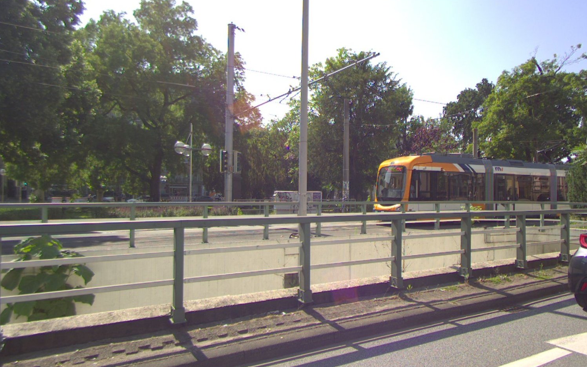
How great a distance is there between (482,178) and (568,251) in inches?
637

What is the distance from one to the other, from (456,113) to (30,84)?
226 feet

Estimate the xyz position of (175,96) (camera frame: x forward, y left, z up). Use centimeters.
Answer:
(4238, 1271, 903)

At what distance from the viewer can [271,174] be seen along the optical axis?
152ft

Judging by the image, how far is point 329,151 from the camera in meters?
31.5

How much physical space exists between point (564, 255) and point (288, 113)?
49430 millimetres

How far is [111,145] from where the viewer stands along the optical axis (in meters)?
30.7

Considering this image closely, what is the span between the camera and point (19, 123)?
19910 millimetres

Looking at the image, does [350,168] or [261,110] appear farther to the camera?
[261,110]

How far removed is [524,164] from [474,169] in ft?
13.3

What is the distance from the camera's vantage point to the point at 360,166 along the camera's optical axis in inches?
1198

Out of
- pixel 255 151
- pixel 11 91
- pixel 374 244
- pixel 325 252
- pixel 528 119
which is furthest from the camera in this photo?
pixel 255 151

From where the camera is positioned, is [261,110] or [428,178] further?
[261,110]

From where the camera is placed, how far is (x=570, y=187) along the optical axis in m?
15.7

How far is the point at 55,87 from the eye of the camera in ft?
59.8

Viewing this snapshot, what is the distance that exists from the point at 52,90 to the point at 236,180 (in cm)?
1816

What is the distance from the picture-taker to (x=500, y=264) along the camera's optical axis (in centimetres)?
663

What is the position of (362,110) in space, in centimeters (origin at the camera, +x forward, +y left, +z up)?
(2773, -497, 509)

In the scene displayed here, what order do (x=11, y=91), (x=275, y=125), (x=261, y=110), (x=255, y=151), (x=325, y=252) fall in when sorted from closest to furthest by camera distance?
(x=325, y=252)
(x=11, y=91)
(x=261, y=110)
(x=255, y=151)
(x=275, y=125)

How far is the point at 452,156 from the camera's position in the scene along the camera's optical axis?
60.9 ft

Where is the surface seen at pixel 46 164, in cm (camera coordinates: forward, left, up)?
(3869, 2405, 178)

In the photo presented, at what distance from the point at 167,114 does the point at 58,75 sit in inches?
1051

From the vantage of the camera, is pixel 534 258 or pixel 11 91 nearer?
pixel 534 258
